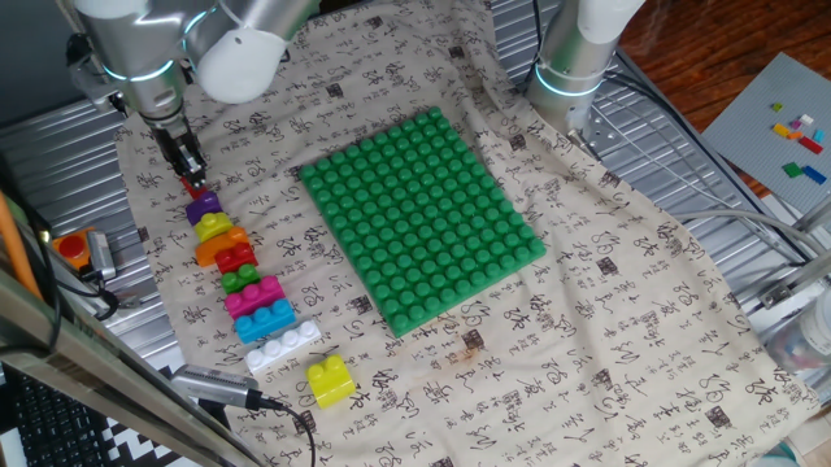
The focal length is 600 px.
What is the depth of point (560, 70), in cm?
103.5
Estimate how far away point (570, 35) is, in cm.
96.9
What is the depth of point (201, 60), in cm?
73.7
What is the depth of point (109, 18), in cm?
73.4
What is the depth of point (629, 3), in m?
0.90
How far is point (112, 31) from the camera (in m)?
0.75
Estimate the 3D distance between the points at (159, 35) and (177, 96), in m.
0.14
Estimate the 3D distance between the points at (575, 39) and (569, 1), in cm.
6.2
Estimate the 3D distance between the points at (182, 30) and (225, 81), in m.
0.09
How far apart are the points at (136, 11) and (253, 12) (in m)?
0.15
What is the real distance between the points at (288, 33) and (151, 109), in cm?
28.1
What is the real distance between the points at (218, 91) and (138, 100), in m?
0.18
